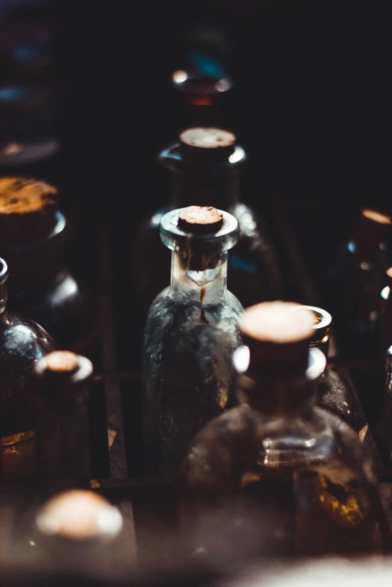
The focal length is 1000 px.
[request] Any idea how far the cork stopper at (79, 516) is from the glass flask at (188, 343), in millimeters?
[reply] 129 mm
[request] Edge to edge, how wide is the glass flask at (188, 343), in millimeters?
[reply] 38 mm
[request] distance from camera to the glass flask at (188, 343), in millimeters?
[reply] 421 mm
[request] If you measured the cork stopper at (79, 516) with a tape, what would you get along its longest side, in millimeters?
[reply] 26 mm
